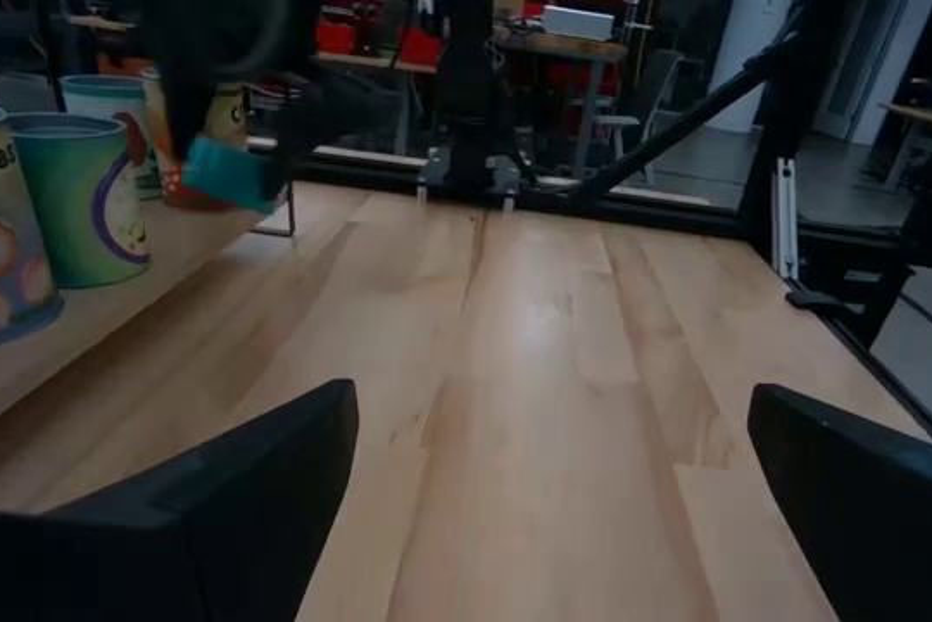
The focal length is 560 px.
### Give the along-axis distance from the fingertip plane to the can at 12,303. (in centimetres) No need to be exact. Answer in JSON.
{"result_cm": 15}

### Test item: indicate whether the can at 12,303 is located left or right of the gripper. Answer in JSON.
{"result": "left"}

